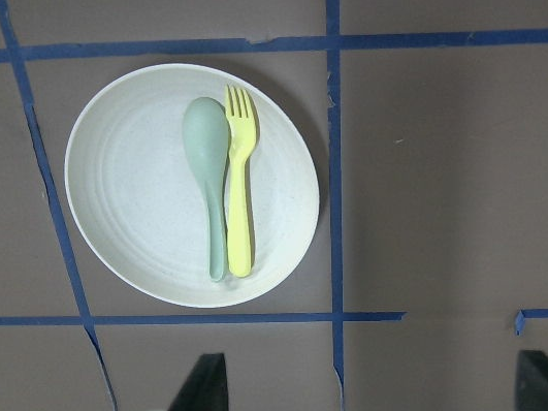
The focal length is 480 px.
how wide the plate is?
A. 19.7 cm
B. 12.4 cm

A

